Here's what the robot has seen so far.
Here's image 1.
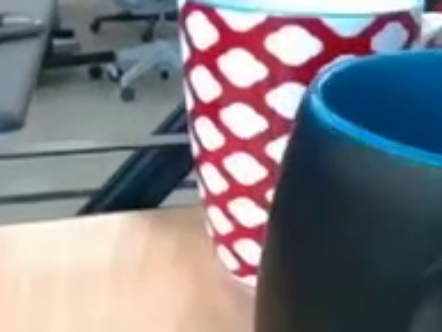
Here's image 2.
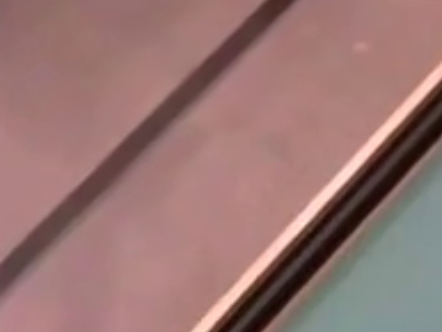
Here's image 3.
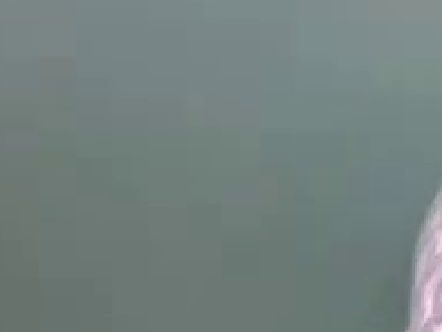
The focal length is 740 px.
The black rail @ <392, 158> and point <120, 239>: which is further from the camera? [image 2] Point <120, 239>
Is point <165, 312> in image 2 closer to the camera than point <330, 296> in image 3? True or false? False
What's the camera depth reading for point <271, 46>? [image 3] 0.172 metres
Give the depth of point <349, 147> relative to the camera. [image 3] 0.174 metres
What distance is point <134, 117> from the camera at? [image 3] 0.179 metres
